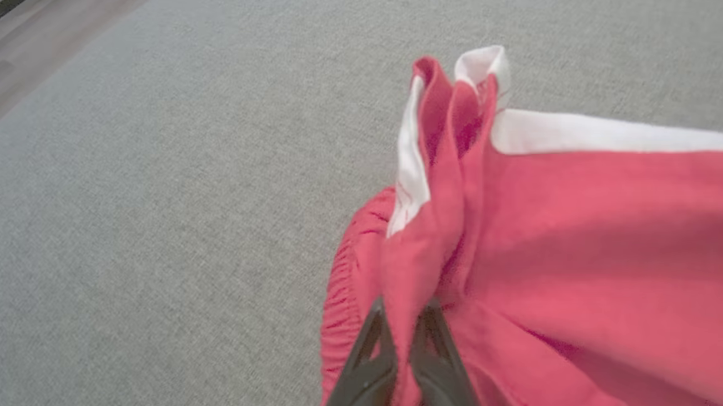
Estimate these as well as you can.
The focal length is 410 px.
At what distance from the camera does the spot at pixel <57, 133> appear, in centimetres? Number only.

32.0

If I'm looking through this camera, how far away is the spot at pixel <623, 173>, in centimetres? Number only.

13.7

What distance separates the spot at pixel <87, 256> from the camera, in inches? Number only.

8.9

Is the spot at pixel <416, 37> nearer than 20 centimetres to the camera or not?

no

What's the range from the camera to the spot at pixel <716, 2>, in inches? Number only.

8.6

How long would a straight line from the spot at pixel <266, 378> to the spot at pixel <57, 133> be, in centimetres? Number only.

27.3

